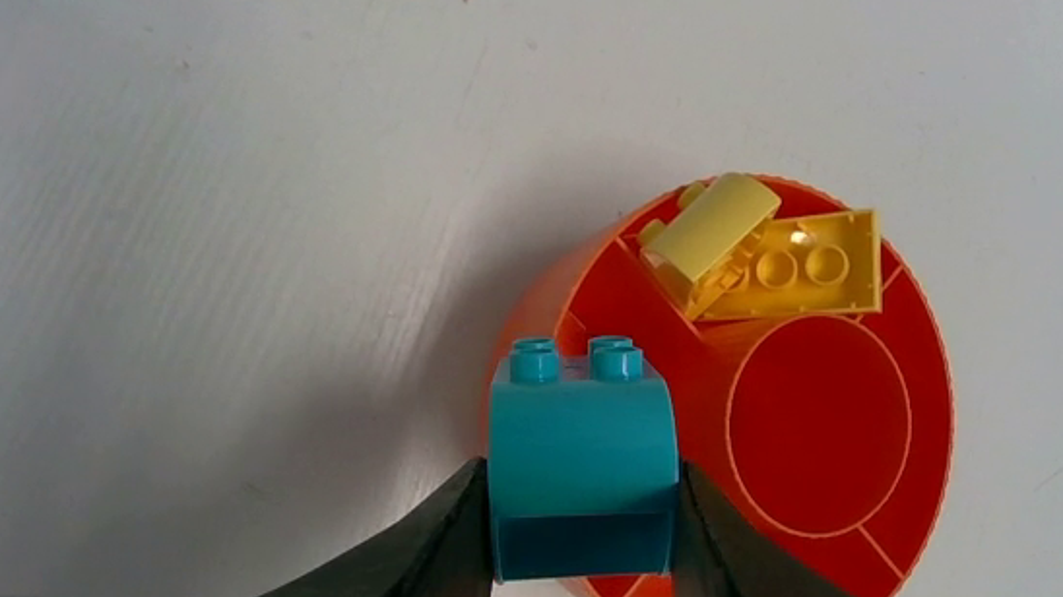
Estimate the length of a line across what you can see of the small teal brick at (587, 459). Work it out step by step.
Actual span ≈ 3.1 cm
Opposite edges: (489, 459), (677, 459)
Span in pixels = 677 - 489 = 188 px
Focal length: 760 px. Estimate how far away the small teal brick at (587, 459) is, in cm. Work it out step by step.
Distance from the camera = focal length · actual span / span in pixels = 760 · 3.1 / 188 = 12.5 cm
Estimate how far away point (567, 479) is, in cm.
12.7
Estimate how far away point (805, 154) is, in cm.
35.1
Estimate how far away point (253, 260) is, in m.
0.26
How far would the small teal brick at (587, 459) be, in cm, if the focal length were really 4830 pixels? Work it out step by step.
Distance from the camera = focal length · actual span / span in pixels = 4830 · 3.1 / 188 = 79.6 cm
